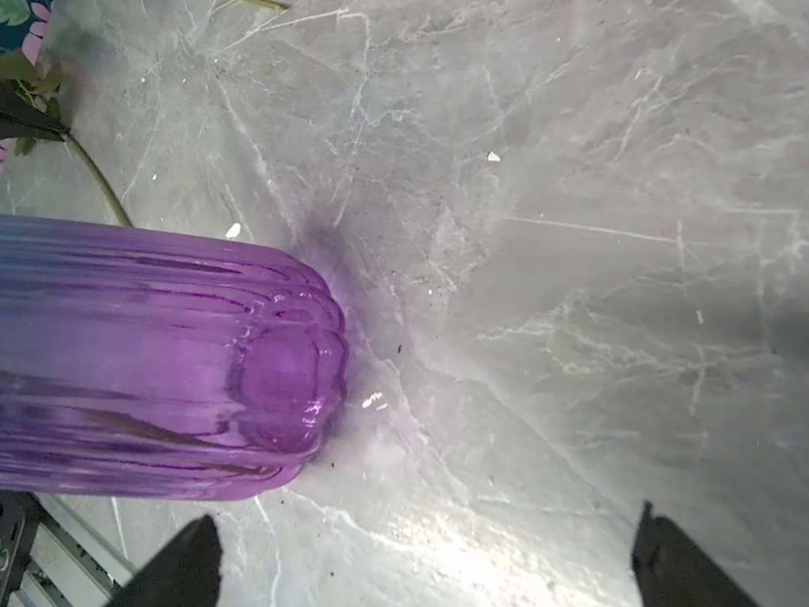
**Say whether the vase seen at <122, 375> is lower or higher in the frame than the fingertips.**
higher

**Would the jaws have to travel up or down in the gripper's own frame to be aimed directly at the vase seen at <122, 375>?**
down

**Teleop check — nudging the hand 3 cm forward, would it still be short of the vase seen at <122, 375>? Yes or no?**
yes

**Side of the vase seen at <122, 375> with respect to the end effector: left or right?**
left

